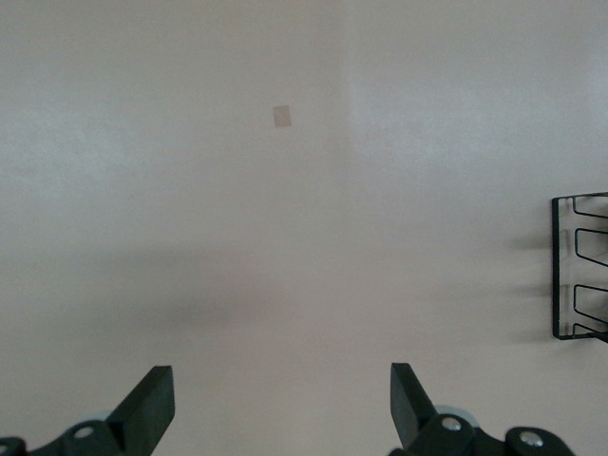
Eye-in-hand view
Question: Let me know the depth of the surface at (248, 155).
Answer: 543 mm

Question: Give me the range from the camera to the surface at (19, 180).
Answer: 543 mm

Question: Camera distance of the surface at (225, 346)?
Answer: 580 mm

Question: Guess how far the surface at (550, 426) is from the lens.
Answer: 605 mm

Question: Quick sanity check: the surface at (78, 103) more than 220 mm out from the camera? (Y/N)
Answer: Y

